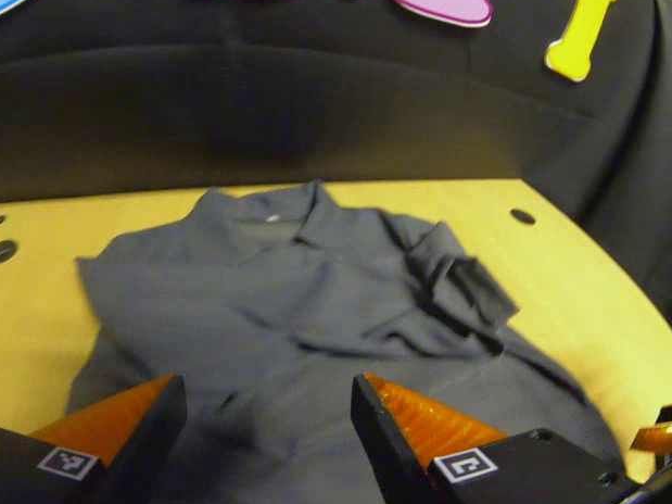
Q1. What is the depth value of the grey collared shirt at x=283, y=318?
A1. 13.4 inches

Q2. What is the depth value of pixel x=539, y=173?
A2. 27.9 inches

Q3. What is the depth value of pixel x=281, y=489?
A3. 7.8 inches

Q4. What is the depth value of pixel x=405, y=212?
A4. 21.4 inches

